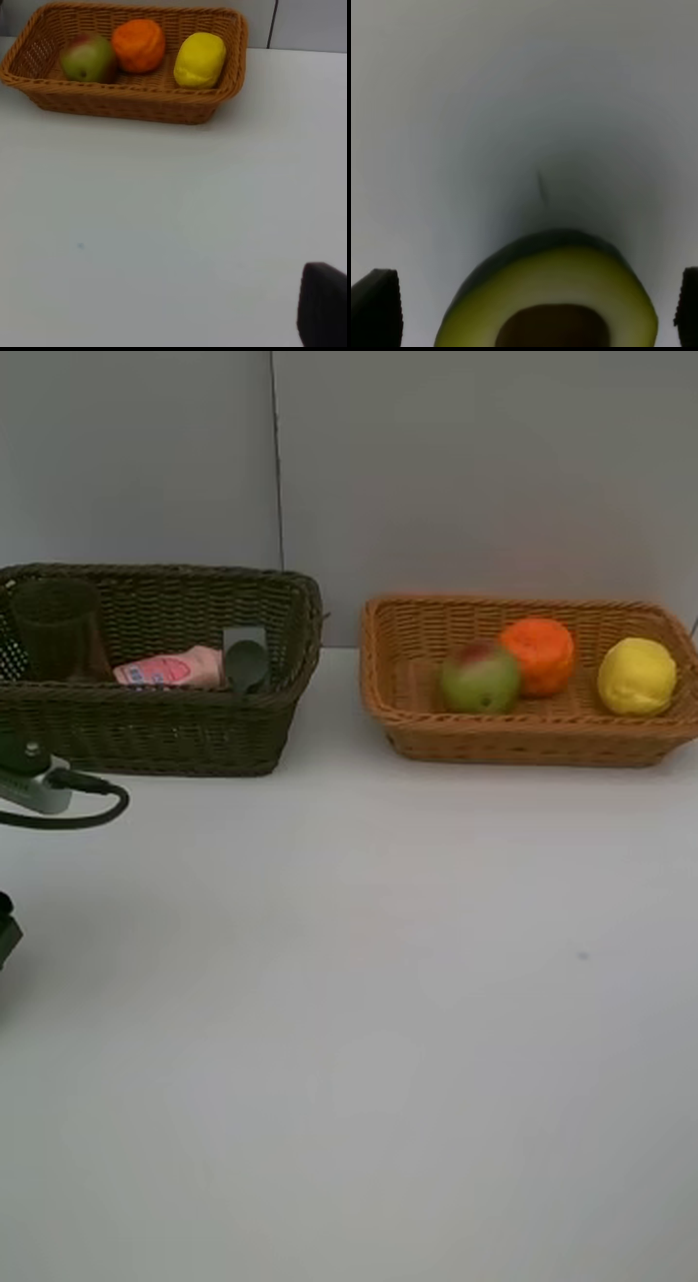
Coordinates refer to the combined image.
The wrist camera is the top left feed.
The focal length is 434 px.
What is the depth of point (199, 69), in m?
0.527
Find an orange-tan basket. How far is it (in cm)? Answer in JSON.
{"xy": [123, 102], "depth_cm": 52.3}
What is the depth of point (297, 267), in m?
0.406
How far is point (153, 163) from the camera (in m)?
0.512
